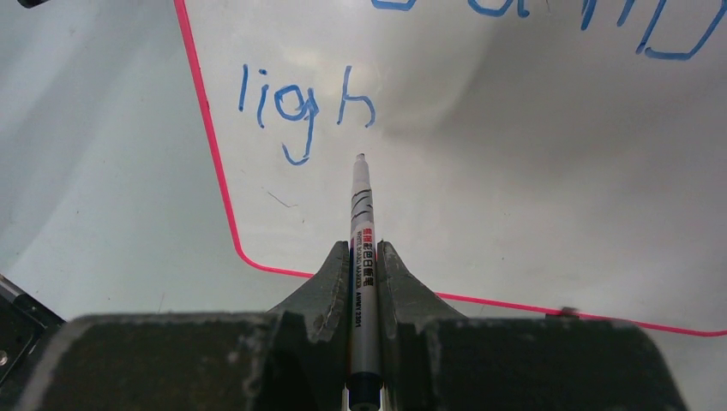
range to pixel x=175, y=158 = 14.3 in
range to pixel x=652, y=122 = 7.7 in
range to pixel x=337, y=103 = 8.4 in
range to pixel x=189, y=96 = 14.5 in
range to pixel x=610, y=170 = 8.6 in
